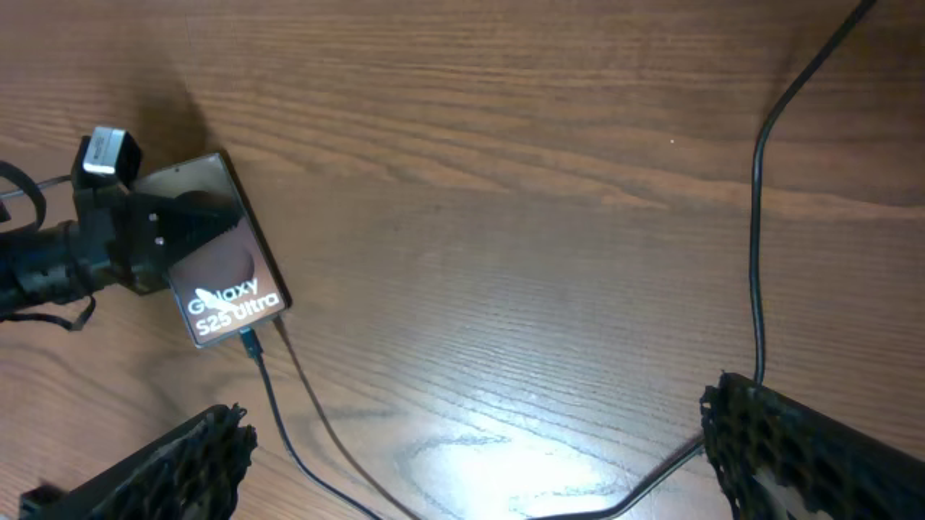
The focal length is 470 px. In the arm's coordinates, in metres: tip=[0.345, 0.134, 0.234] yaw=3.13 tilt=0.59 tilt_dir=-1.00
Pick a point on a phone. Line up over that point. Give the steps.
Phone: at (226, 280)
Where the gripper would land: (581, 327)
Gap right in the image ≈ -0.291 m
Gap up in the image ≈ 0.030 m
Image right, in the arm's axes = (cos(yaw), sin(yaw)) = (cos(3.13), sin(3.13)) = (-1.000, 0.012)
Image up, in the arm's axes = (-sin(yaw), cos(yaw)) = (-0.012, -1.000)
Move = gap right * image right + gap up * image up = -0.291 * (-1.000, 0.012) + 0.030 * (-0.012, -1.000) = (0.291, -0.033) m
New position = tip + move = (0.345, 0.134) + (0.291, -0.033) = (0.636, 0.101) m
Length of the move = sqrt(0.291^2 + (-0.033)^2) = 0.293 m
Lined up before moving (within 0.02 m)? 0.293 >= 0.02, so no
